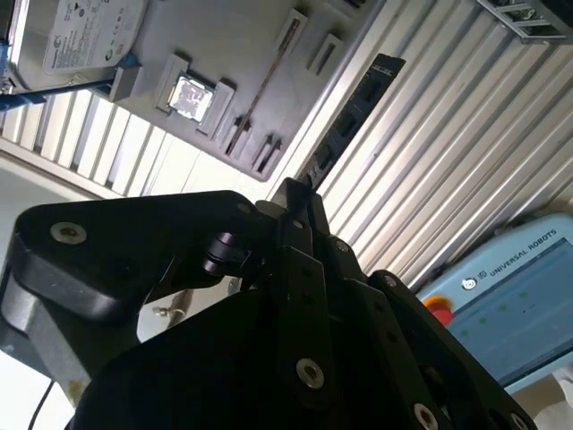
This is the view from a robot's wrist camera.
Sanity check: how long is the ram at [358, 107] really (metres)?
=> 0.056 m
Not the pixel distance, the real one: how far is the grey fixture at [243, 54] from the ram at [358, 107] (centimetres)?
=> 22.0 cm
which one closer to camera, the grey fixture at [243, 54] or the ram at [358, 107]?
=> the ram
